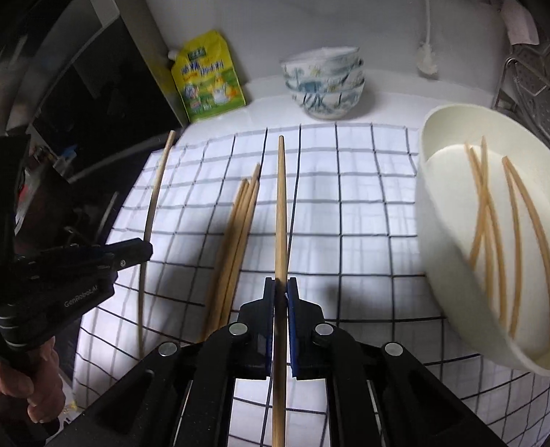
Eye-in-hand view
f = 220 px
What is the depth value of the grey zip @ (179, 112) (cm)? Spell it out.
No grey zip in this image.
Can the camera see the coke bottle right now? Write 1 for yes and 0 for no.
0
Point to the checked cloth.
(350, 212)
50 centimetres — is the point at (168, 305) closer than that to the camera? Write 1 for yes and 0 for no.
1
Find a cream bowl and give the pixel.
(434, 241)
